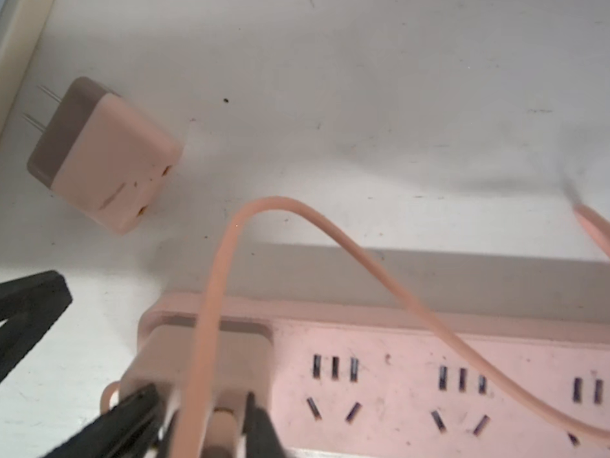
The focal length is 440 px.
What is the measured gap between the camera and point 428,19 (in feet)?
0.58

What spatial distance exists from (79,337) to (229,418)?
112 mm

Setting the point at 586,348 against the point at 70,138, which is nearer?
the point at 70,138

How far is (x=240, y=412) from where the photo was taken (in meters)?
0.11

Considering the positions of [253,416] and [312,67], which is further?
[312,67]

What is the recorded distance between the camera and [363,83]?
0.18 meters

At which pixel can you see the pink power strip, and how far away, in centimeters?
(530,379), 16.8 centimeters

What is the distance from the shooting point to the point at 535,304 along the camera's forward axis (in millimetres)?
195

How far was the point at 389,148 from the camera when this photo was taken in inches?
7.14

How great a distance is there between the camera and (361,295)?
189 mm

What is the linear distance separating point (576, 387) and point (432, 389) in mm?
45

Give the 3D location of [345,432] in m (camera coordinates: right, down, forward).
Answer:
(0.012, 0.066, 0.166)

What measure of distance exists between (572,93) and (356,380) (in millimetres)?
129

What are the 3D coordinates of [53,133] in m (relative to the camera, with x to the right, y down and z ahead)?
(-0.093, -0.033, 0.144)

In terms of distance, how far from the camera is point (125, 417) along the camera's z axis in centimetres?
9.9

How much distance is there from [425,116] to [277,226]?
0.07m

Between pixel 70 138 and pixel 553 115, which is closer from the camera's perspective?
pixel 70 138

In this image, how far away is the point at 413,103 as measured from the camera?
18.0cm
